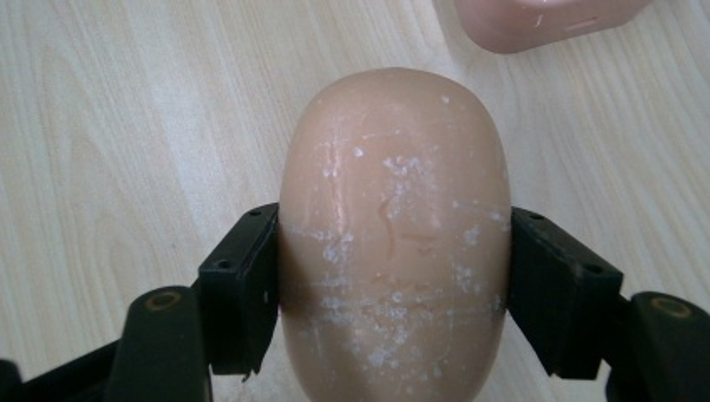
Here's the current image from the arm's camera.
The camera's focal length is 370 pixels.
The camera is separated from pixel (277, 290) by 8.6 centimeters.
In camera coordinates, pixel (519, 310) has a depth of 8.3 centimeters.
The camera is separated from pixel (469, 159) by 7.8 centimeters.
The depth of pixel (481, 371) is 8.0 centimeters.
Seen from the camera, of pixel (307, 84) and pixel (369, 305) the further one is pixel (307, 84).
The estimated depth of pixel (416, 41) from the camera is 16.4 centimeters.
